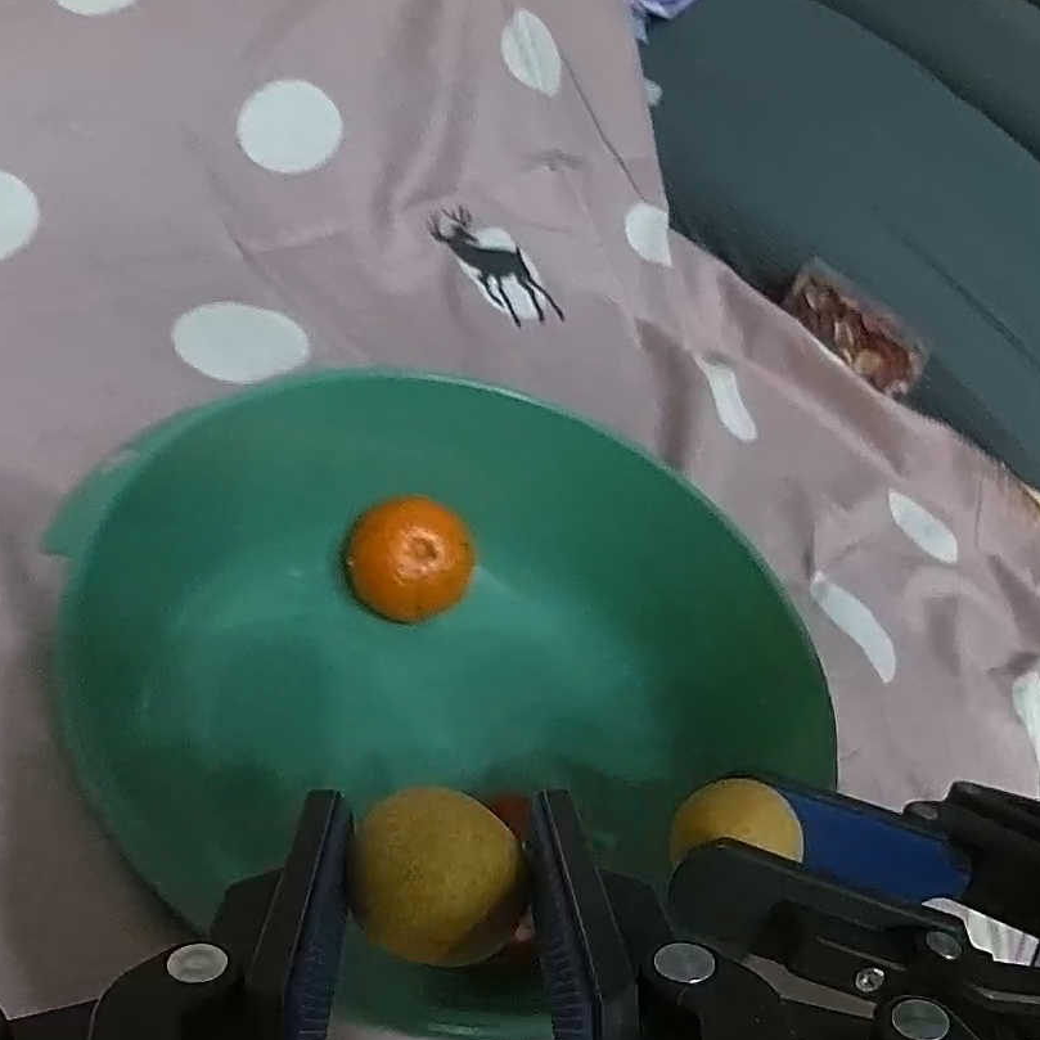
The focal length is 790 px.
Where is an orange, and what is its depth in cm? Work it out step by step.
Location: (410, 557)
Edge pixels: (345, 575), (472, 544)
Apparent size = sqrt((472 - 345)**2 + (575 - 544)**2) = 131 px
Physical size ~ 4.5 cm
Distance = focal length * physical size / apparent size = 790 * 4.5 / 131 = 27.1 cm
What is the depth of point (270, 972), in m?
0.081
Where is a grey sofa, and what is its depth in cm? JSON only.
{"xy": [1027, 156], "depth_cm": 53.0}
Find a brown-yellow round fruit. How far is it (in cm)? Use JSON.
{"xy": [436, 876], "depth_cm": 10.6}
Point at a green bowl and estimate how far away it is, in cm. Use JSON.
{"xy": [217, 657], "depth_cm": 24.9}
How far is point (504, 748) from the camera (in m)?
0.265
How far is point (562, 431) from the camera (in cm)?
26.7
